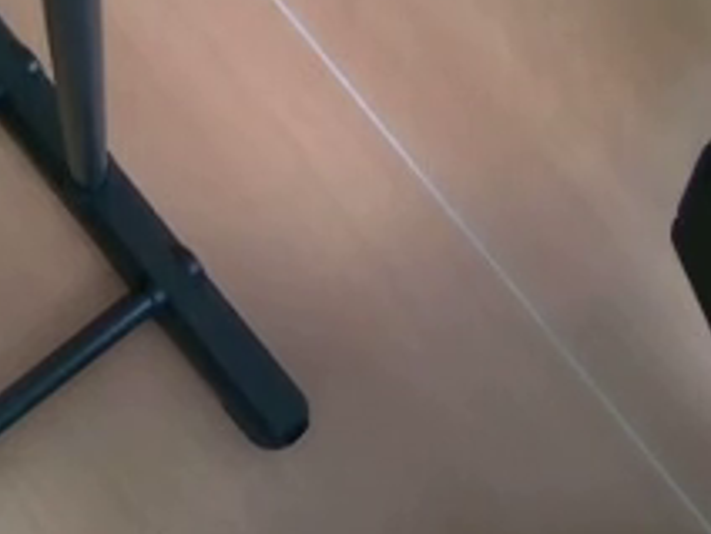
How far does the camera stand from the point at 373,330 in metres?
0.722

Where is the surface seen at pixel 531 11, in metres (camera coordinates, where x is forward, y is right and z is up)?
(0.788, 0.119, 0.179)

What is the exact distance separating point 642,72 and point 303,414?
1.126 ft

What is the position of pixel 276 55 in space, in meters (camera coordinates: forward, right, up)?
(0.742, -0.056, 0.143)

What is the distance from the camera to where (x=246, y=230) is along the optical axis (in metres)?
0.715

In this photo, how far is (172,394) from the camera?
0.686 m

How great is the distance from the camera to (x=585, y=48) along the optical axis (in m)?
0.791

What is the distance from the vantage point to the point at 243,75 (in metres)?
0.734

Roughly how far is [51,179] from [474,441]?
31.7 cm

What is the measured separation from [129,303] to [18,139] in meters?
0.131

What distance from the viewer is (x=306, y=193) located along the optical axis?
729 mm

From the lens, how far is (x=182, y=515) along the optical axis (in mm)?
675

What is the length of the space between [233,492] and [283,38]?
0.301 metres

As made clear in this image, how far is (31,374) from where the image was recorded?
65.4 centimetres

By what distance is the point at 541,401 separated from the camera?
2.421 feet

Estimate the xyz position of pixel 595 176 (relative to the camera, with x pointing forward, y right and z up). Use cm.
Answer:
(77.5, 15.8, 6.2)

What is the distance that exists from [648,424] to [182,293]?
31.7 centimetres

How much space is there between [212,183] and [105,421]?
0.168 m
